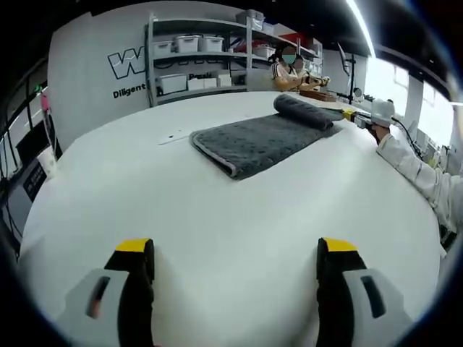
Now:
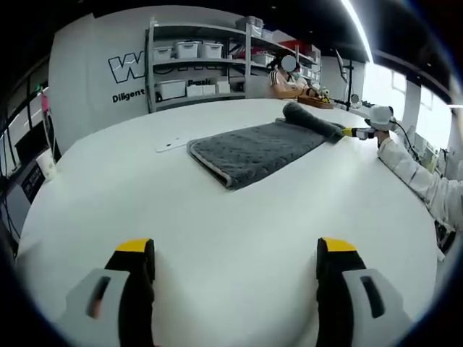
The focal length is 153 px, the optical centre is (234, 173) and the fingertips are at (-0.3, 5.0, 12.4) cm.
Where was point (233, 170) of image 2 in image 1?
[238, 160]
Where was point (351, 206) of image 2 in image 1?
[353, 200]
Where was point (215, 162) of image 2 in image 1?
[219, 152]
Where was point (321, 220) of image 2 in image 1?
[321, 216]
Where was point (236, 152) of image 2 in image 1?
[241, 142]
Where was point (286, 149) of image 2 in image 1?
[291, 139]
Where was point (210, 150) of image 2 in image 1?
[214, 140]
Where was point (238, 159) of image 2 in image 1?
[242, 149]
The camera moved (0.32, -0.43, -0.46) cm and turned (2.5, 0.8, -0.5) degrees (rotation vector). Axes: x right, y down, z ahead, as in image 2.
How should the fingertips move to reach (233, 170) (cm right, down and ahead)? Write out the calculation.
Same point in image 1: (238, 160)
Lens distortion: small
Corrected for the turn = (238, 160) rotated by (-2.5, -0.8, 0.5) degrees = (236, 167)
Parallax in x = 236 − 233 = 3 px, too small to triangulate
Depth ≈ 20.8 cm
Right of the camera = (x − centre x) × depth / focal length = (233 − 234) × 20.8 / 153 = -0.1 cm
Down from the camera = (y − centre y) × depth / focal length = (170 − 173) × 20.8 / 153 = -0.4 cm
Offset = (right, down, depth) − fingertips = (-0.1, -0.4, 20.8) − (-0.3, 5.0, 12.4) = (0.2, -5.4, 8.4) cm
Is that point where the fingertips would close? no
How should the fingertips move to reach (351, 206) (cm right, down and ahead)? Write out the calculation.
Same point in image 1: (353, 200)
Lens distortion: too large to triangulate
Depth ≈ 16.2 cm
Right of the camera ≈ 16.1 cm
Down from the camera ≈ 4.6 cm
Offset = (right, down, depth) − fingertips = (16.1, 4.6, 16.2) − (-0.3, 5.0, 12.4) = (16.4, -0.4, 3.8) cm
Is that point where the fingertips would close? no
